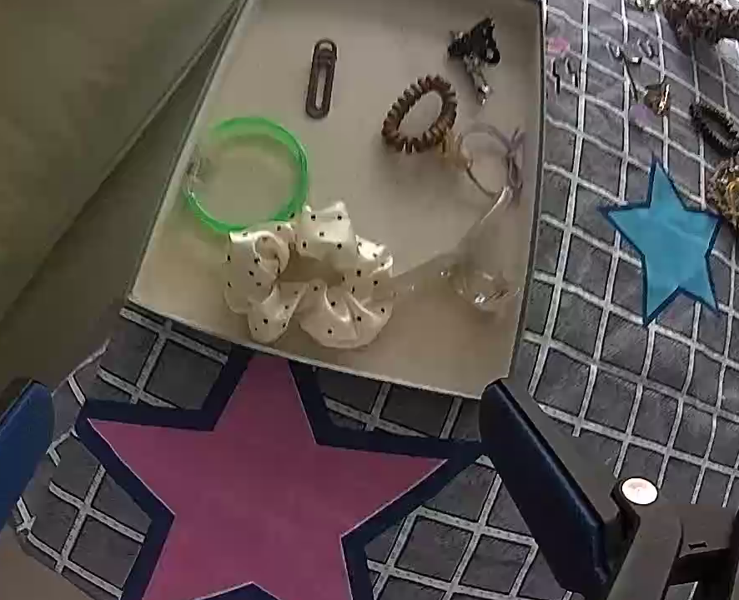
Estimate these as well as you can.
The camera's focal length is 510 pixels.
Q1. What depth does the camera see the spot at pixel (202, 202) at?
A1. ~11.6 inches.

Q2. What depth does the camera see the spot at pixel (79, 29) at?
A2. ~16.0 inches.

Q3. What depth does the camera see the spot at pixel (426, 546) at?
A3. ~11.0 inches.

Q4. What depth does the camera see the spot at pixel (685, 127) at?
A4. ~14.8 inches.

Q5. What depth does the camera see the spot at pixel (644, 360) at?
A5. ~12.7 inches.

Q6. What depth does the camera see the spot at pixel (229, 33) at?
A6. ~11.6 inches.

